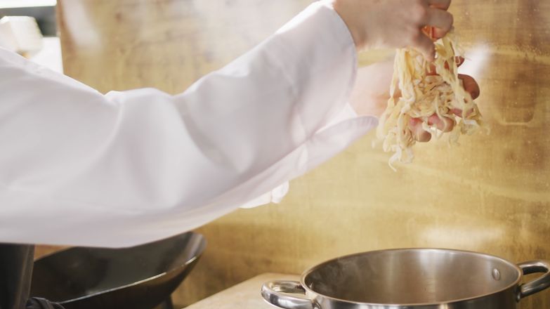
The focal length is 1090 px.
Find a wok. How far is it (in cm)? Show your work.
Position in the image: (115, 277)
Edge pixels: (30, 293), (197, 260)
Size in the image = √((197 − 30)² + (293 − 260)²) = 170 px
Actual size ≈ 26.1 cm
Depth = focal length × actual size ÷ size in the image = 1090 × 26.1 ÷ 170 = 167.3 cm
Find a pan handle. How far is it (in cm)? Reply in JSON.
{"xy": [289, 301], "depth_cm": 122.3}
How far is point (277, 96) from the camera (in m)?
1.023
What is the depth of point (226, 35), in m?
1.660
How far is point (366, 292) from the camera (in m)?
1.408
